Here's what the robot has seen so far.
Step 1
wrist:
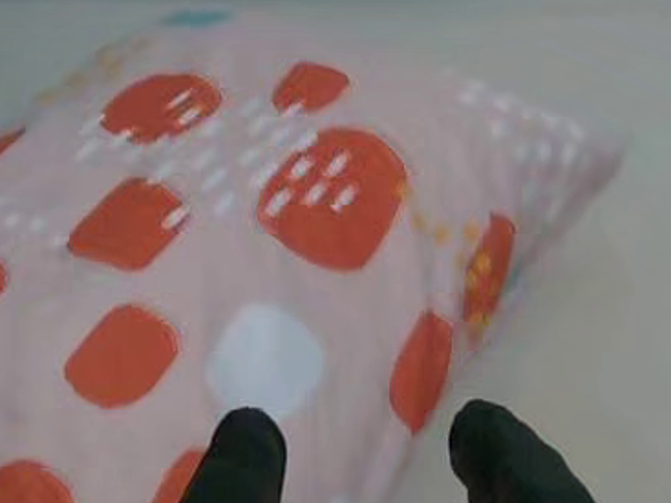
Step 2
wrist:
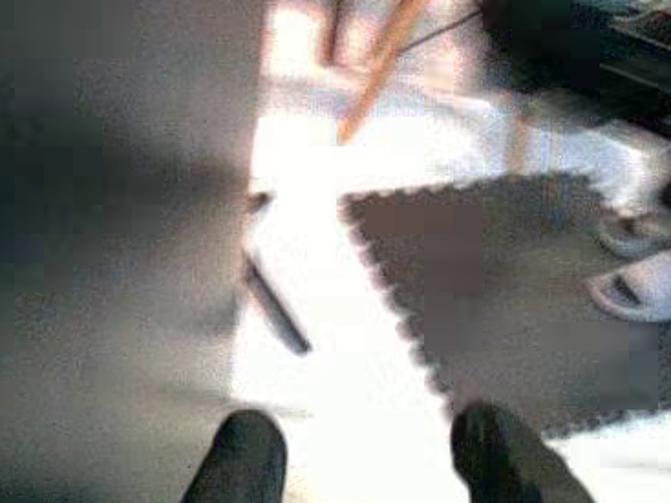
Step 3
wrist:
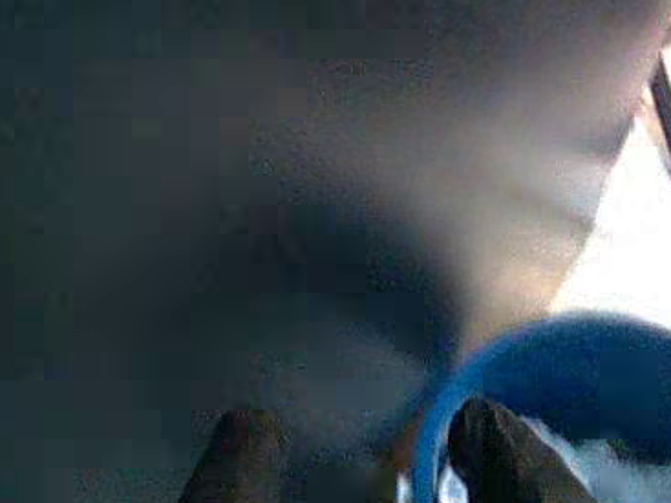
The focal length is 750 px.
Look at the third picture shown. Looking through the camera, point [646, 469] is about 623 mm away.
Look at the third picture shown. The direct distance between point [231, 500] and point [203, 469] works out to 9 mm.
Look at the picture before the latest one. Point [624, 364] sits 1105 mm from the camera.
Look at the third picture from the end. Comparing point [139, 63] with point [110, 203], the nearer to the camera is point [110, 203].
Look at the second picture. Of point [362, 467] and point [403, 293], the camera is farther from point [403, 293].
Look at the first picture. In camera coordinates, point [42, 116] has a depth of 419 mm.
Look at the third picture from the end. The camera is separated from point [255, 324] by 310 mm.
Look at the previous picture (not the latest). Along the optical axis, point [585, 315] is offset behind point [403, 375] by 153 mm.
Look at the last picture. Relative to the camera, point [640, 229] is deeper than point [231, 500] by 820 mm.
